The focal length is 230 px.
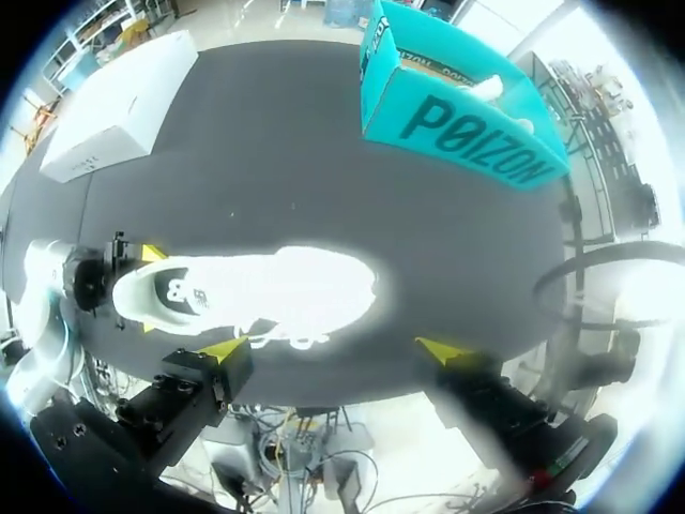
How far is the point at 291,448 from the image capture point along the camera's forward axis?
79.6cm

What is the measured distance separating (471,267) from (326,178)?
0.273m

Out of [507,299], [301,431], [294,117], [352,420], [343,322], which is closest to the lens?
[343,322]

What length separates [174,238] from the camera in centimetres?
26.5

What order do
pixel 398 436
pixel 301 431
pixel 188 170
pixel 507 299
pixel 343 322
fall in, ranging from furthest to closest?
pixel 398 436, pixel 301 431, pixel 507 299, pixel 188 170, pixel 343 322

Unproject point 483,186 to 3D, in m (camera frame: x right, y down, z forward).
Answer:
(0.283, -0.139, 0.349)

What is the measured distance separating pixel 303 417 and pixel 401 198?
1.021 meters

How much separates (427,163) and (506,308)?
31.6 centimetres

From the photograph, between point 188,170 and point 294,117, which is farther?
point 294,117

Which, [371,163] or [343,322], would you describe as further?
[371,163]

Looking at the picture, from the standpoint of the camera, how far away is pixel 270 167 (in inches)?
11.54

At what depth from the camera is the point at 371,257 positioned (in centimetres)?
30.5

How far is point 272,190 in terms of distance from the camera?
0.291 m

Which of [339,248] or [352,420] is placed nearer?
[339,248]

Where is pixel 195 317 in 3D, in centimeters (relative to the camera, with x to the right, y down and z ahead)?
(-17.1, 7.1, 23.2)

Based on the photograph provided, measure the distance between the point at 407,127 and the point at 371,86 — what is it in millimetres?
82

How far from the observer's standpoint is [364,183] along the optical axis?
31.2 cm

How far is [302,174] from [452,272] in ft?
0.890

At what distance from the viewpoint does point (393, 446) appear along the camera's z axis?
104.5 cm

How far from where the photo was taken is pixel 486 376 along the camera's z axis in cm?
6.1

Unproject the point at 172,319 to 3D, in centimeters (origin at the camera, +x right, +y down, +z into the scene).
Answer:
(-19.1, 7.1, 20.9)

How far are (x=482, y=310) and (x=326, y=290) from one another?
290 mm

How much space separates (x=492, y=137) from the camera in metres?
0.239
